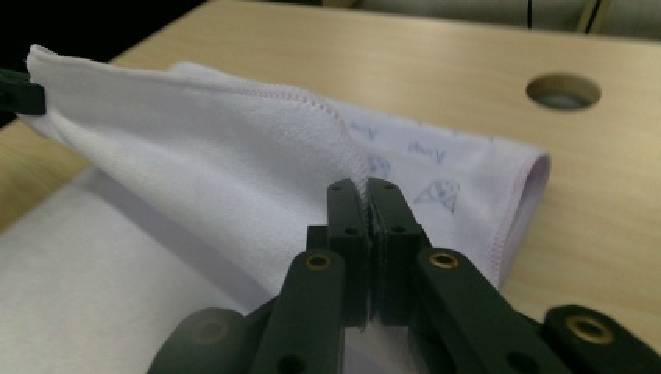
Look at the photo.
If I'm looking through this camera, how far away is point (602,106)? 24.2cm from the camera.
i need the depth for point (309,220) About 14.2cm from the camera.
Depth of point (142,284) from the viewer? Approximately 22.9cm.
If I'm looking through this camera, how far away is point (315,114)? Looks like 12.7cm.
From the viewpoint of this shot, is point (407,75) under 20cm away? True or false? false
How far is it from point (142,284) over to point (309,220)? About 15.6cm.
